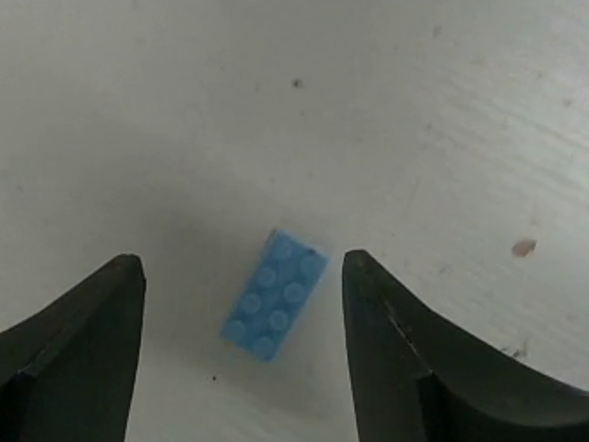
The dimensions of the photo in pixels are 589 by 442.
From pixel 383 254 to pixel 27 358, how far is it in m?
0.107

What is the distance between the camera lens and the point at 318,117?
0.587ft

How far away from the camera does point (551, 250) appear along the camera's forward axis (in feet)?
0.572

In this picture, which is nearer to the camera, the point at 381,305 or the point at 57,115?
the point at 381,305

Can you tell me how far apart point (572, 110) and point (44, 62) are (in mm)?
138

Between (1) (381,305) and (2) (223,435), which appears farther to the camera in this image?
(2) (223,435)

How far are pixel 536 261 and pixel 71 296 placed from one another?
0.114m

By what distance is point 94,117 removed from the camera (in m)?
0.185

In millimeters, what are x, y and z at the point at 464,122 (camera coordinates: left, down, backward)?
(-42, -25, -175)

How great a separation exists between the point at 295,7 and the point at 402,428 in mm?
123

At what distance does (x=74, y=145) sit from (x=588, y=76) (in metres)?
0.133

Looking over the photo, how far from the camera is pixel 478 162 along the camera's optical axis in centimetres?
17.5

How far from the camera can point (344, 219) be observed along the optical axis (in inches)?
7.06

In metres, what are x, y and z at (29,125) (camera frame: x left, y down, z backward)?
(0.073, -0.026, -0.187)

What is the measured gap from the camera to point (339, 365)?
7.14 inches

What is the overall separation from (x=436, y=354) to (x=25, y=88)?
144 mm

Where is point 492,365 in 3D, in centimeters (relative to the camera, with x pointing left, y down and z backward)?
(-2.4, 1.8, -8.8)

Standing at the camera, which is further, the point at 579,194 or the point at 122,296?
the point at 579,194

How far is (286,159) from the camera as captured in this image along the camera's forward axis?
18.0 centimetres

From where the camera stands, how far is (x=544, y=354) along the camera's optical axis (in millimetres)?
176

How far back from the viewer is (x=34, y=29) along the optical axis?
0.186 metres
